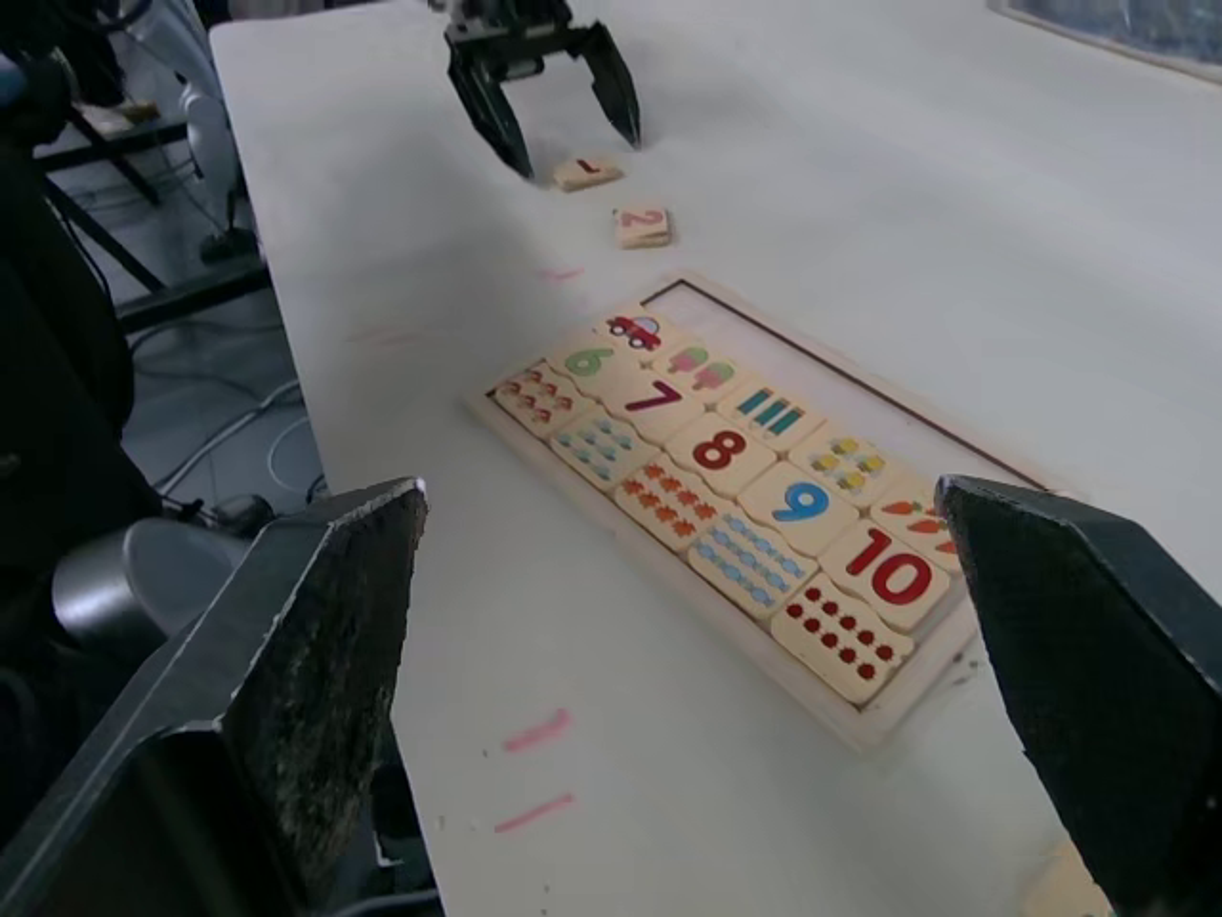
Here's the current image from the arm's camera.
Let's figure out how wide the tile near (x=787, y=501) is.
Answer: 33 millimeters
Roughly how far is the tile near (x=787, y=501) from the puzzle board near (x=757, y=469) in the actual scene?
Answer: 17 millimeters
